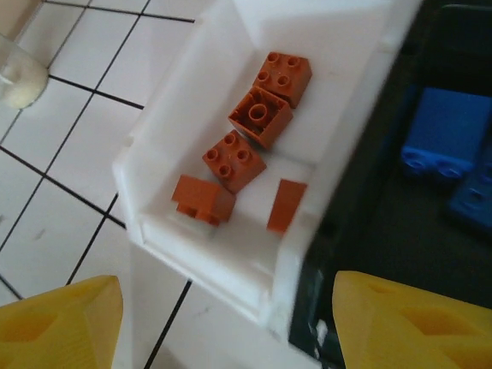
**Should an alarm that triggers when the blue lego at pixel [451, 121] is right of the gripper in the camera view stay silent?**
no

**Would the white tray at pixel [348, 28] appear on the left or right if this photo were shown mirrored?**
left

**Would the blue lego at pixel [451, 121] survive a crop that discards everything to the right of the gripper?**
no

